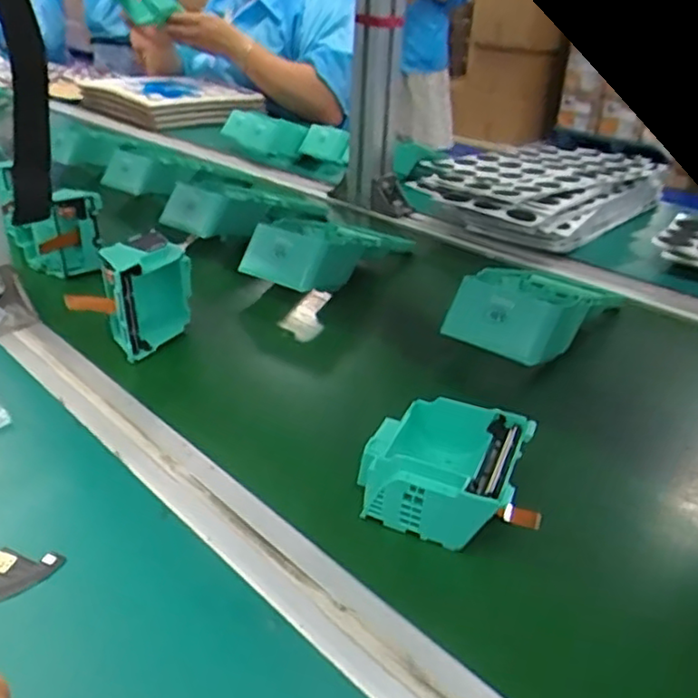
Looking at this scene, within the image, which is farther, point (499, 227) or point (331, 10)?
point (331, 10)

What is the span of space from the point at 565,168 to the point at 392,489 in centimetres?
58.5

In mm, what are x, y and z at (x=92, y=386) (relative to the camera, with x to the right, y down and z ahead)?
(-172, 25, 436)

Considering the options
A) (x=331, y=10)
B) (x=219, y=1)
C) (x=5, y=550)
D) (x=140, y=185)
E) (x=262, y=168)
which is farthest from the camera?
(x=219, y=1)

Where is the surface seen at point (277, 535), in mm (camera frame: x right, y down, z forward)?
(-36, 93, 324)

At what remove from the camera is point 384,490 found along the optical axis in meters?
0.326

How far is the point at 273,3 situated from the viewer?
124.5cm

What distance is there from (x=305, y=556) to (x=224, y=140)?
2.756ft

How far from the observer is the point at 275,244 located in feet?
1.822

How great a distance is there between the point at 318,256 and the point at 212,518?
0.936 ft

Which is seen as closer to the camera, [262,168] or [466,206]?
[466,206]

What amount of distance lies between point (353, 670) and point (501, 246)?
522mm

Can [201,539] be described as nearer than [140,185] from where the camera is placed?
Yes

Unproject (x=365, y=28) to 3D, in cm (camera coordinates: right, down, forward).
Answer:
(1.9, -36.6, 74.2)

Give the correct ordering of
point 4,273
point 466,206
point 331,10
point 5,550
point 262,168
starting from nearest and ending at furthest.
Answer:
point 5,550 → point 4,273 → point 466,206 → point 262,168 → point 331,10

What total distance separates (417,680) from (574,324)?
0.303 m

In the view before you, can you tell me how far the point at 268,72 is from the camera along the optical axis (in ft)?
4.146

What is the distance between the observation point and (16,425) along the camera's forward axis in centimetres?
38.3

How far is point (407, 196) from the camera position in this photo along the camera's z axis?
766 millimetres

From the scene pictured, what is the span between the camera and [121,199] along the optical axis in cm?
80.9

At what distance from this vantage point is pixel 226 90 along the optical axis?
1249mm

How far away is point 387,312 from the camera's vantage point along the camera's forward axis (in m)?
0.546
